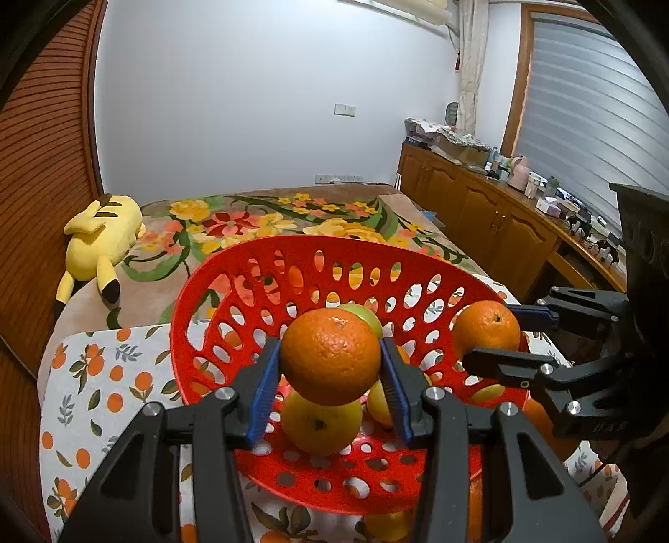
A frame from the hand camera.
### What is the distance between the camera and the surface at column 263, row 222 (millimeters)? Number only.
1000

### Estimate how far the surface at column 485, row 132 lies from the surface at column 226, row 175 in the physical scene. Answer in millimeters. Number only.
2088

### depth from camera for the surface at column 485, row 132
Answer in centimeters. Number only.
155.4

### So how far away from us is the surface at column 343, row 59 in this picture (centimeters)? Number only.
140.0

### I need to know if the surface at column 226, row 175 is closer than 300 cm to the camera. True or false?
True.

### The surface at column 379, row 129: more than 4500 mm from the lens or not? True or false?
False.

